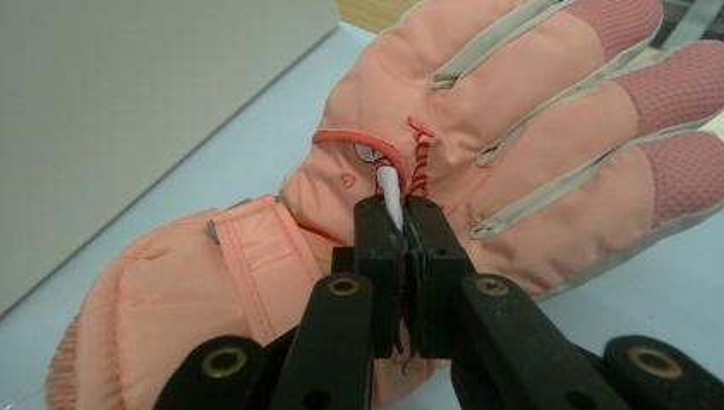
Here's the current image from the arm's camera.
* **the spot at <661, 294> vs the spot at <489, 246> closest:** the spot at <489, 246>
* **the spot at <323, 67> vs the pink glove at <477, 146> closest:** the pink glove at <477, 146>
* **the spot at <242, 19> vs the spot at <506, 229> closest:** the spot at <506, 229>
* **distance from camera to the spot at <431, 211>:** 9.7cm
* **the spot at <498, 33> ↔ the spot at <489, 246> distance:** 5.9cm
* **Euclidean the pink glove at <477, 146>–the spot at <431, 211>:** 2.8cm
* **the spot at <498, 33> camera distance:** 10.1cm
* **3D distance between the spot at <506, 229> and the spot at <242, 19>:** 18.2cm
